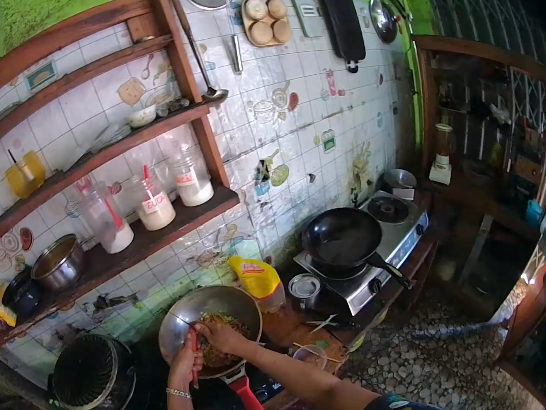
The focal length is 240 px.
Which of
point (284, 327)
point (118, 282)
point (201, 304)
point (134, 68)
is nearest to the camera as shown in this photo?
point (134, 68)

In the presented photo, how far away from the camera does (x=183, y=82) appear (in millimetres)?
520

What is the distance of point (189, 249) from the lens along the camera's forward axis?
74.3 centimetres

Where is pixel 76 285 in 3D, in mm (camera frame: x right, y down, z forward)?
(-463, 192, 398)

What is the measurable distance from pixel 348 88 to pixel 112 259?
115.6cm

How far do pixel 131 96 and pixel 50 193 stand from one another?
0.321 meters

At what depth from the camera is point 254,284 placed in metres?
0.846

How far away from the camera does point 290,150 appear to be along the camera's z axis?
88.3 cm

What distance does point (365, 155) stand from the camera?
1.226 metres

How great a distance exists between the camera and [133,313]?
2.228 feet

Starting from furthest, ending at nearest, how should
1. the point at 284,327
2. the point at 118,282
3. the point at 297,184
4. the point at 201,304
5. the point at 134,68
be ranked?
1. the point at 297,184
2. the point at 284,327
3. the point at 201,304
4. the point at 118,282
5. the point at 134,68

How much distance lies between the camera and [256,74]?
69.5 centimetres

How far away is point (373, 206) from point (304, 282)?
22.86 inches

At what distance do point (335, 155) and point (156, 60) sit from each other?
83.6cm

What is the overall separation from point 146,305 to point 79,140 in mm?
600

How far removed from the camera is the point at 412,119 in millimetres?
1579

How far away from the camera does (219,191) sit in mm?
614

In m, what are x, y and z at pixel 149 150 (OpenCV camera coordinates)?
(-0.324, -0.150, 0.560)

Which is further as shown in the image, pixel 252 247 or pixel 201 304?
pixel 252 247

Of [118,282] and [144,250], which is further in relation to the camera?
[118,282]

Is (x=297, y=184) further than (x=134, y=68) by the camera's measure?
Yes

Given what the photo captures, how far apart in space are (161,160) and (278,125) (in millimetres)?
422

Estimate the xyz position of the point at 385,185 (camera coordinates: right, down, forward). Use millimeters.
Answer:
(693, -125, 1328)
